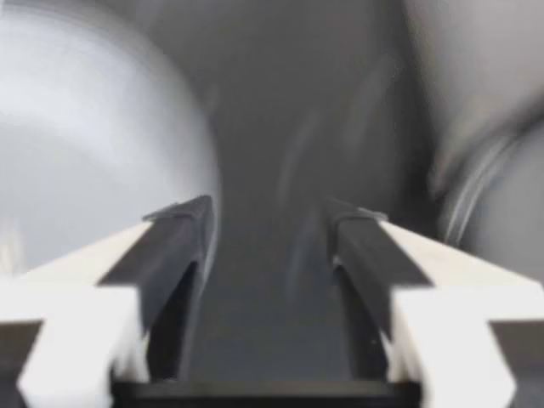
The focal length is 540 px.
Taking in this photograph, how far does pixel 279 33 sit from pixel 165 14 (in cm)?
10.7

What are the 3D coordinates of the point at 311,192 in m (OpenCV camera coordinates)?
(0.037, -0.017, 0.473)

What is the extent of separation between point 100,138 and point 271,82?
166 millimetres

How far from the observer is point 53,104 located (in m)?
0.408

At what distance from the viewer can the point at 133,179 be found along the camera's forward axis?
1.373ft

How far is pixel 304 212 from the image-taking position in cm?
47.0

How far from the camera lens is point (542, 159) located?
44.4cm

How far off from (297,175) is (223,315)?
0.474 feet

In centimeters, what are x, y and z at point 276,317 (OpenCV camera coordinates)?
(0.6, 8.2, 41.9)

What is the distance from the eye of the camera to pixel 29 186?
0.374 m

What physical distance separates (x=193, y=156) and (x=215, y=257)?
0.303 ft

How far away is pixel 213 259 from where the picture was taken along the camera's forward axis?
0.418m

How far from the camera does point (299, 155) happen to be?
477 millimetres

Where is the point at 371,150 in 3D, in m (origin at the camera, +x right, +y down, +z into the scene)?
(0.090, -0.054, 0.474)

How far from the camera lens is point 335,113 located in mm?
477

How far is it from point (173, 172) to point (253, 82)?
12.7 centimetres

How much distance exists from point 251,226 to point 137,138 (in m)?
0.116

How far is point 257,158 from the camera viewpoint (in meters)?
0.481
